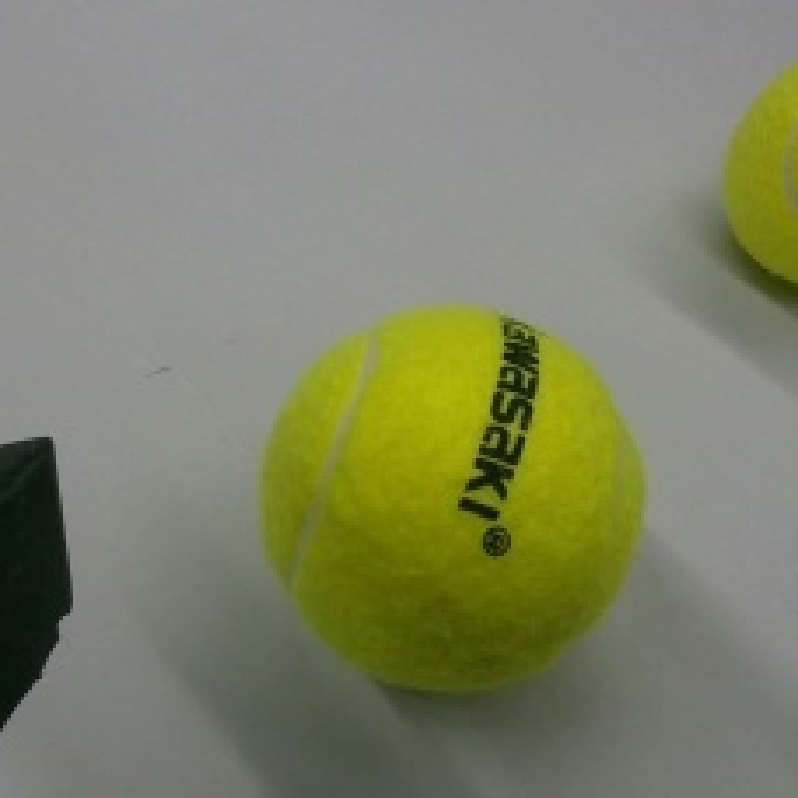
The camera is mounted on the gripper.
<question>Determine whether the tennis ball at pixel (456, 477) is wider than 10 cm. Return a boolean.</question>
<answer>false</answer>
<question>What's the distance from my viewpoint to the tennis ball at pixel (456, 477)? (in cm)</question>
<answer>approximately 10.4 cm</answer>
